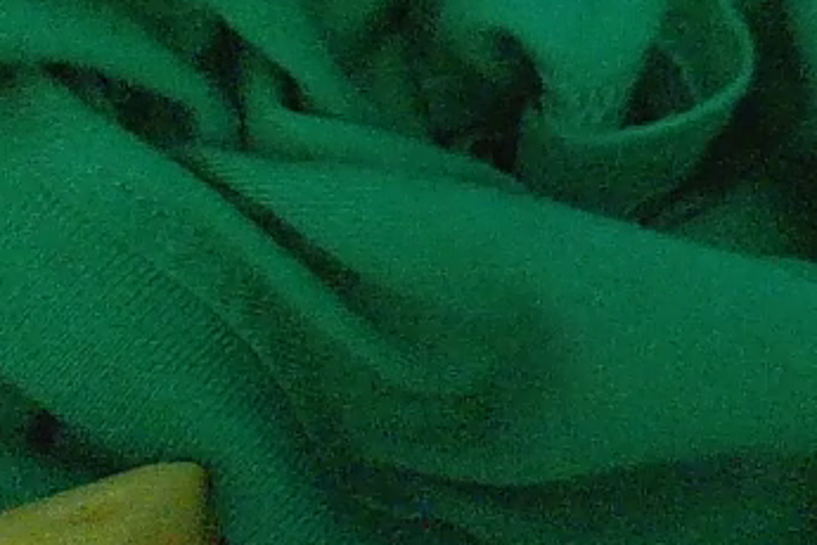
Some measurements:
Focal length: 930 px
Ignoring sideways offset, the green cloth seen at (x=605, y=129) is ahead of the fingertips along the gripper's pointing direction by 2.6 cm.
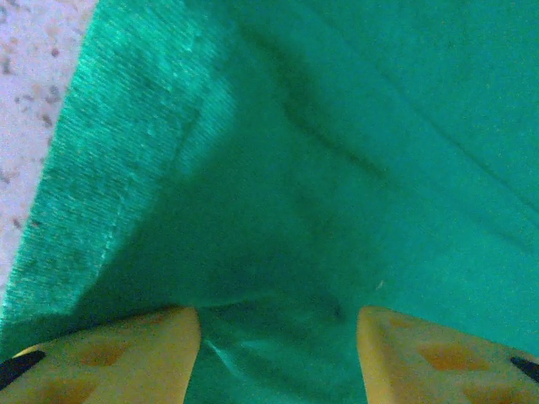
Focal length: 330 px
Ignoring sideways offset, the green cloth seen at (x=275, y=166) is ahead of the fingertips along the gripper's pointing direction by 1.7 cm.
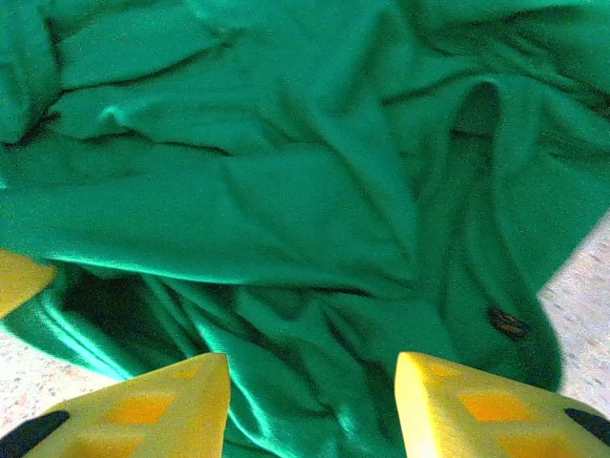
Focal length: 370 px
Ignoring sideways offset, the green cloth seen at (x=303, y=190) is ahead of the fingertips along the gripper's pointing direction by 9.1 cm.
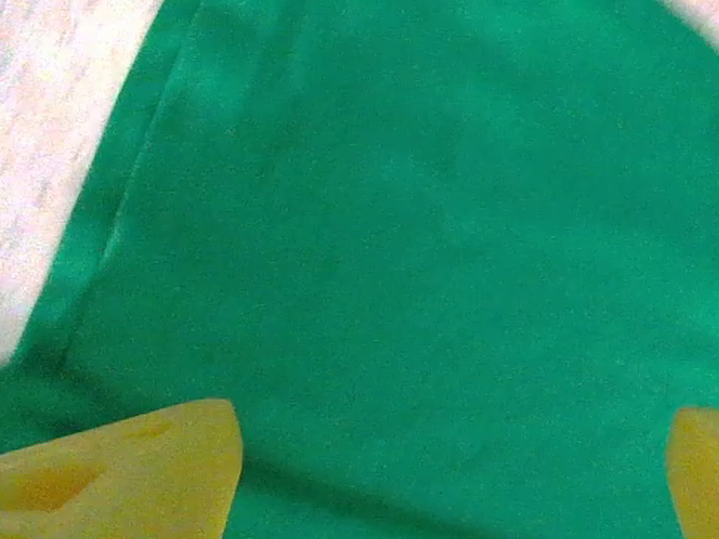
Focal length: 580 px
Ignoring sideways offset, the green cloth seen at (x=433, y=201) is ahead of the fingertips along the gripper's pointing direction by 10.1 cm.
